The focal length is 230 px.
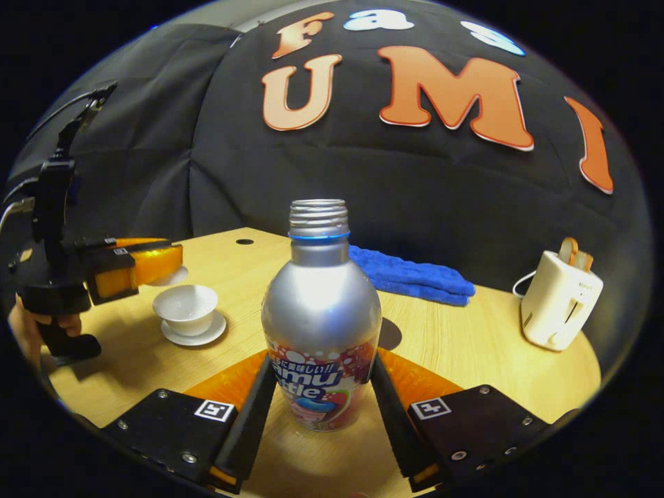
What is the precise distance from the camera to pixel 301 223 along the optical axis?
92 mm

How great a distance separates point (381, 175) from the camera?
1.661ft

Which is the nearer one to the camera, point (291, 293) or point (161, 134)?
point (291, 293)

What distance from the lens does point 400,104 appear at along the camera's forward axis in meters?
0.40

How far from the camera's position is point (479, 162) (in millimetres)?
378

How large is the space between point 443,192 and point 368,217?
207mm

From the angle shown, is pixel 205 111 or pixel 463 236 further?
pixel 205 111

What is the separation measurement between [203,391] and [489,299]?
1.838ft

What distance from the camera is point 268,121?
574mm

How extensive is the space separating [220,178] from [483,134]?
871mm

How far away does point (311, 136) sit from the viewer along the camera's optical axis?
0.54 meters

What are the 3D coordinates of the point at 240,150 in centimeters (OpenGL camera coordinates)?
(-31.5, 39.6, -65.9)

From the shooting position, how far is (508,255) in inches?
17.02

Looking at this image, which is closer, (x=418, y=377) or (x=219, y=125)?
(x=418, y=377)

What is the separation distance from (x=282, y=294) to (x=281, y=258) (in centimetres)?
46.6

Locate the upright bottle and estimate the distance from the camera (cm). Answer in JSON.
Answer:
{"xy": [321, 325], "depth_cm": 8.6}

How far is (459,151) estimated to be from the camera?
0.39 metres

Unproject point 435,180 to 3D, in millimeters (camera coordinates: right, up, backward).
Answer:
(240, 181, -452)

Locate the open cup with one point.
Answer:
[185, 308]
